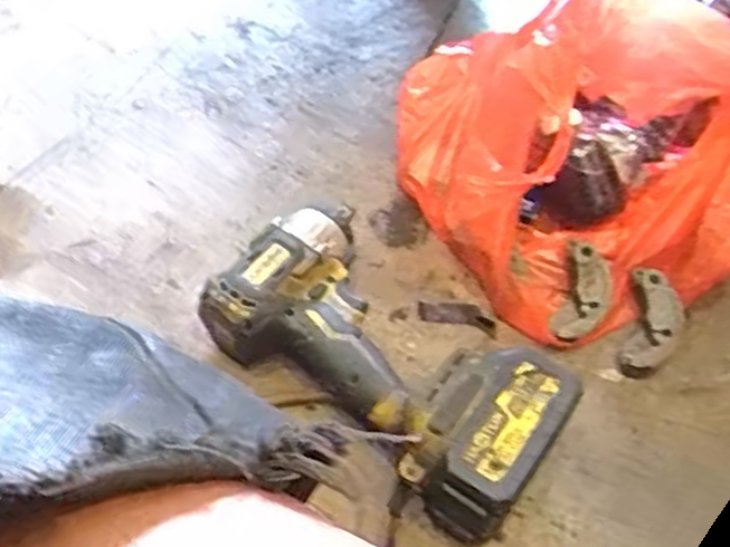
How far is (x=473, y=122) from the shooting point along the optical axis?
745mm

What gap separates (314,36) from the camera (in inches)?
33.98

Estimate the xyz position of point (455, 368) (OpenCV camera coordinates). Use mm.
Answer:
(60, 64, 584)

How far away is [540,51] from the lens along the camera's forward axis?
2.240 ft

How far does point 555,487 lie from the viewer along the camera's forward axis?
0.624 meters

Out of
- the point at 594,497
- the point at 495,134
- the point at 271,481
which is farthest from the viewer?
the point at 495,134

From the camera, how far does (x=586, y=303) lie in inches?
26.99

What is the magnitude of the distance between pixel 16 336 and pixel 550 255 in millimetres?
540

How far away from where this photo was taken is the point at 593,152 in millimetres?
719

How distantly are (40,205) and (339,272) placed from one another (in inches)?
10.32

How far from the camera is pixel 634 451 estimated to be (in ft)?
2.118

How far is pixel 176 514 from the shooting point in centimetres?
19.8

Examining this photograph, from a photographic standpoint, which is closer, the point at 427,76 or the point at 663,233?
the point at 663,233

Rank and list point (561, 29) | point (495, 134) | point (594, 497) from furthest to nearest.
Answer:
point (495, 134) → point (561, 29) → point (594, 497)

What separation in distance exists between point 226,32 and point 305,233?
313 millimetres

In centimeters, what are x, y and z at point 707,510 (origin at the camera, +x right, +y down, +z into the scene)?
(24.3, 16.9, 62.9)

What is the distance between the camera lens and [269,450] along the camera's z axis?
0.218m

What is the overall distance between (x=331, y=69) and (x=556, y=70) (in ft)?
0.790

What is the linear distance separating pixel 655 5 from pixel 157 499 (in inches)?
26.88

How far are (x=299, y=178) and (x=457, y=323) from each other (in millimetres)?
193

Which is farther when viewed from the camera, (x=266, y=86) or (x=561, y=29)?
(x=266, y=86)

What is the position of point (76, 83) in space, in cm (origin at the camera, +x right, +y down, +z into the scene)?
(-27.1, -17.9, 80.4)
